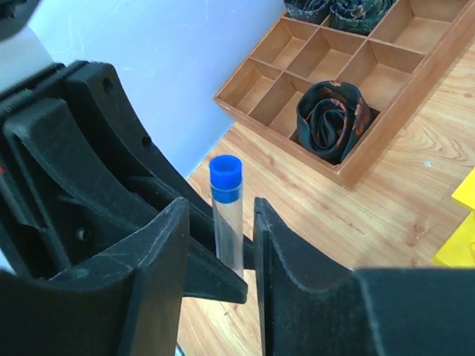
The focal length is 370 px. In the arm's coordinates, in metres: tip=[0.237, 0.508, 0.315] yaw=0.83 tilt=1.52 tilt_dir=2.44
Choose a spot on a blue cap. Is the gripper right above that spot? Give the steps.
Blue cap: at (225, 166)
Spot straight below the gripper: (229, 214)
Offset right in the picture: about 0.008 m
Offset up in the picture: about 0.010 m
Picture right, in the arm's axes = (cos(yaw), sin(yaw)) = (cos(0.83), sin(0.83)) = (0.675, 0.738)
Picture up, in the arm's axes = (-sin(yaw), cos(yaw)) = (-0.738, 0.675)
Move = offset right * picture right + offset up * picture up = 0.008 * (0.675, 0.738) + 0.010 * (-0.738, 0.675) = (-0.002, 0.013) m
New position = tip + move = (0.237, 0.508) + (-0.002, 0.013) = (0.235, 0.521) m
Distance to move = sqrt((-0.002)^2 + 0.013^2) = 0.013 m
Lined up (within 0.02 m)? 0.013 < 0.02, so yes
